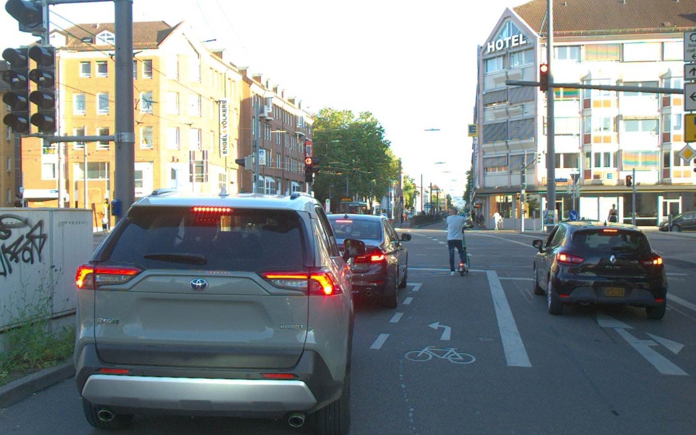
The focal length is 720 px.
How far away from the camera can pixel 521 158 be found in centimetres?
6244

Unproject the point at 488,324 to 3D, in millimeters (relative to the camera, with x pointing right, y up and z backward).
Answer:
(2011, -1459, -10314)

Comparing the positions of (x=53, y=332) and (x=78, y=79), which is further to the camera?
(x=78, y=79)

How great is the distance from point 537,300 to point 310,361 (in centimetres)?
958

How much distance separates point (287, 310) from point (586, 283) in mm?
7685

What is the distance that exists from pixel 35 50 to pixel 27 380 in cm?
472

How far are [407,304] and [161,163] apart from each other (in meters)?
60.4

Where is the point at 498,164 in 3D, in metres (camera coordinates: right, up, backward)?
(14.31, 4.85, -68.35)

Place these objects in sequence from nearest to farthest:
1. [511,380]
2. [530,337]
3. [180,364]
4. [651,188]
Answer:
[180,364] < [511,380] < [530,337] < [651,188]

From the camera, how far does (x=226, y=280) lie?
421 centimetres

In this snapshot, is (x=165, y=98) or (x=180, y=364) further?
(x=165, y=98)

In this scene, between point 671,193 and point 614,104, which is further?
point 671,193

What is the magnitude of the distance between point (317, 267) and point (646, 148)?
215 feet

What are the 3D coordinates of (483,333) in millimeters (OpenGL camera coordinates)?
(1801, -1464, -9569)

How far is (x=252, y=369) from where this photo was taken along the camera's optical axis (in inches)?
160

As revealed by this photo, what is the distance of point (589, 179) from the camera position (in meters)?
64.4

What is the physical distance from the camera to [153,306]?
4.27 metres

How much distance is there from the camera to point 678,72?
22.6 meters

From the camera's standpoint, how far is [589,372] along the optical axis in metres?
7.33

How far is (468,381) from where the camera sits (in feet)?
22.4

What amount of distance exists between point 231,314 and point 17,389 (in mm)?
2579

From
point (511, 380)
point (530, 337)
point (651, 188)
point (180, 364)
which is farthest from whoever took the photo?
point (651, 188)

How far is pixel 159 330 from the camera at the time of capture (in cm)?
423
